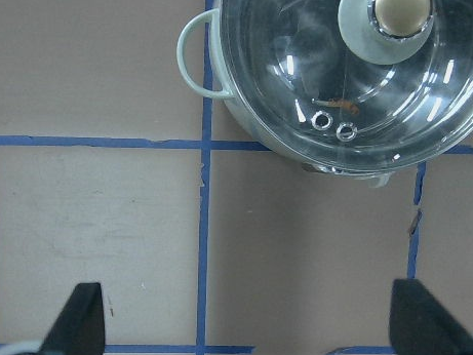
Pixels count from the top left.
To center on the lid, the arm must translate right.
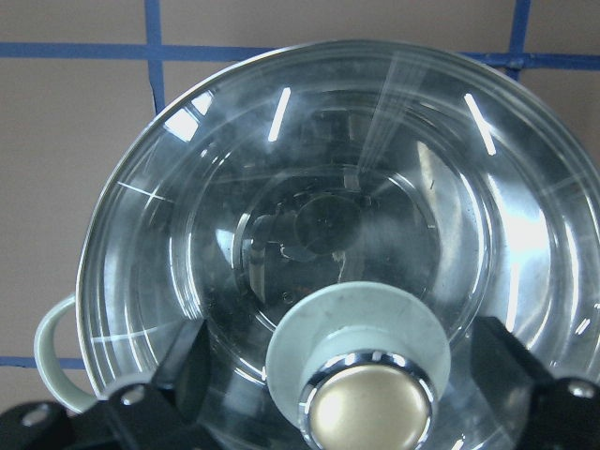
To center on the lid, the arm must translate right.
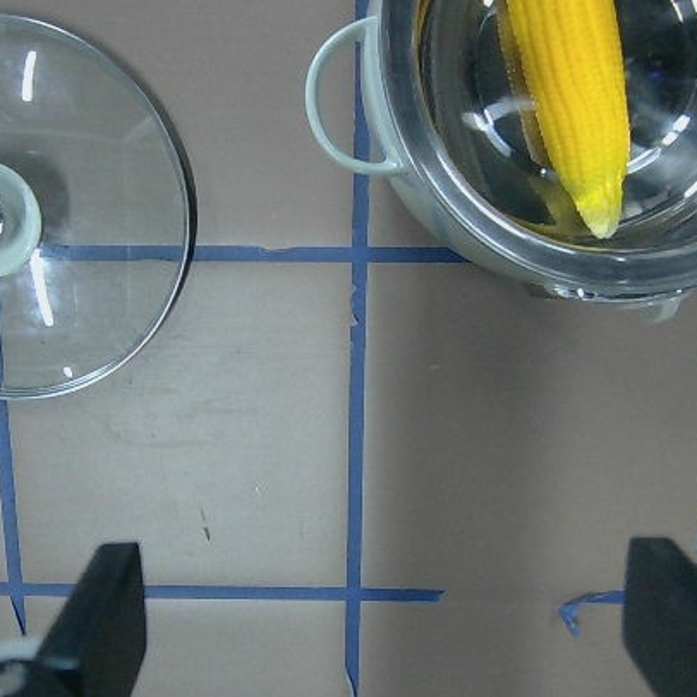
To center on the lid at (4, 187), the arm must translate left.
